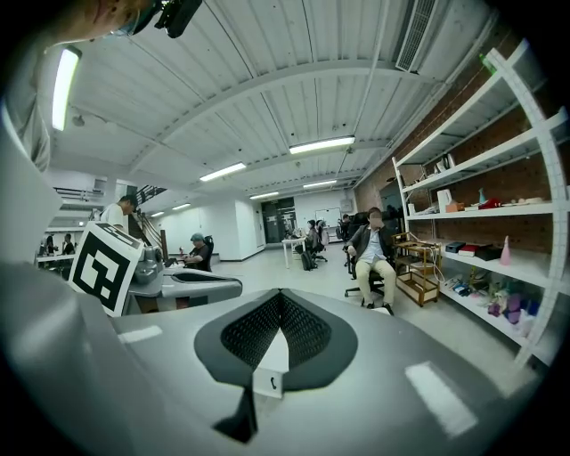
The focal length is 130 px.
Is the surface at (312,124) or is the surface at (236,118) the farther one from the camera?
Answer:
The surface at (312,124).
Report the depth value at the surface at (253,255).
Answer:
5.61 metres.
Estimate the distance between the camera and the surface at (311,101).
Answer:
1.53 metres.
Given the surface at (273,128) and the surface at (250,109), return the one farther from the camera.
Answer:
The surface at (273,128).
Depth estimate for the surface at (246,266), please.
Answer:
3.97 metres.
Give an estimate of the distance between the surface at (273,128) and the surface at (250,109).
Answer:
0.60 metres.
